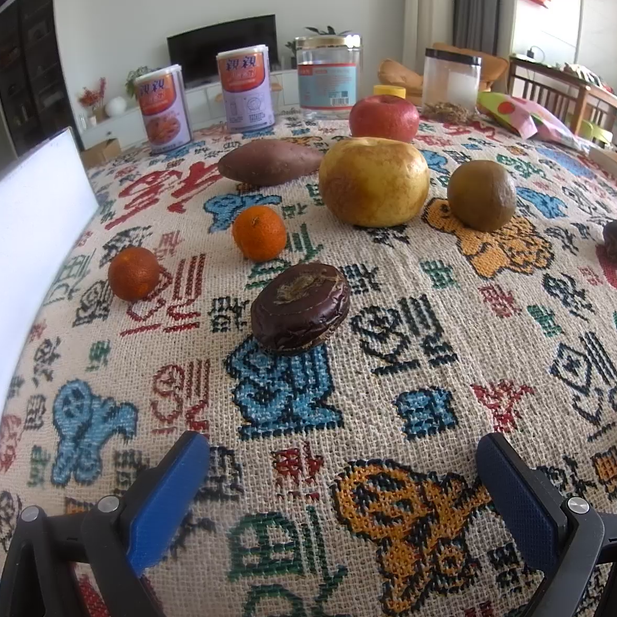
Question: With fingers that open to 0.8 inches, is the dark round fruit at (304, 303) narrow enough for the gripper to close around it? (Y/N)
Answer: N

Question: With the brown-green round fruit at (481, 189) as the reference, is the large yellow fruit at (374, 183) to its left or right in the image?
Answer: left

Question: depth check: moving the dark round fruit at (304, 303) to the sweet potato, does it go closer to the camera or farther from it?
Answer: farther

